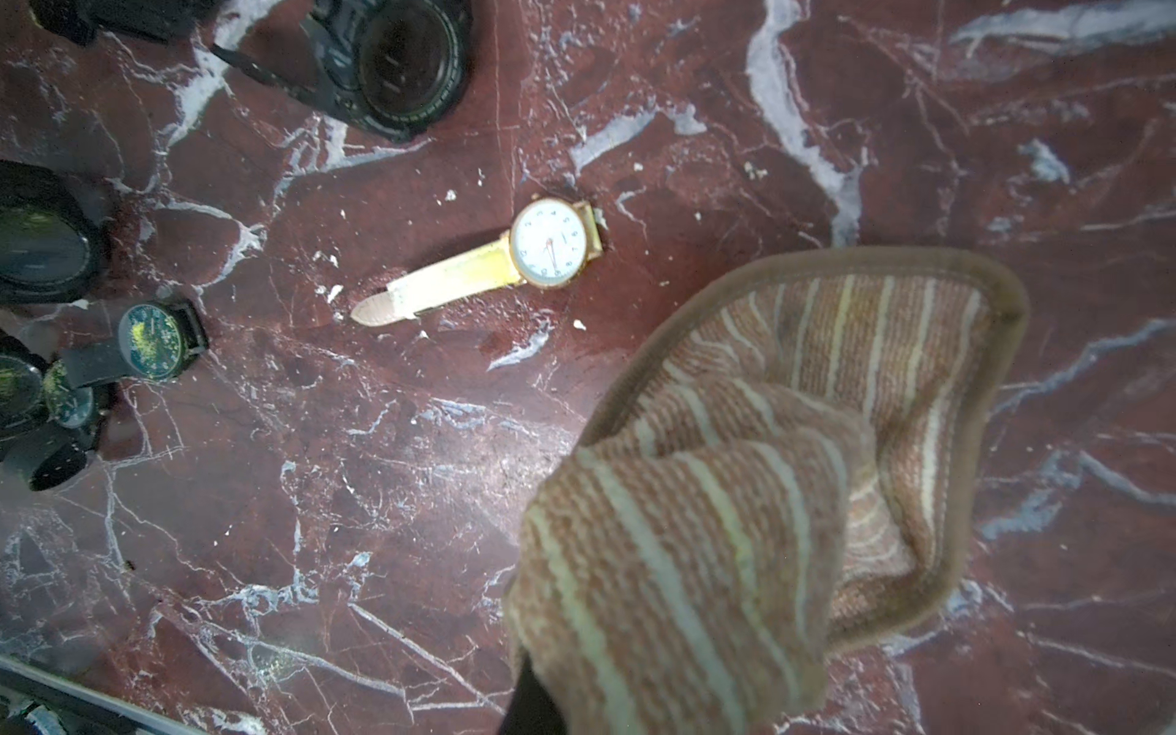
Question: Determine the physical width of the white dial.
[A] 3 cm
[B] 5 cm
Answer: [A] 3 cm

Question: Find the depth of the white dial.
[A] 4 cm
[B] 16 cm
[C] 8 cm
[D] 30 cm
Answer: [B] 16 cm

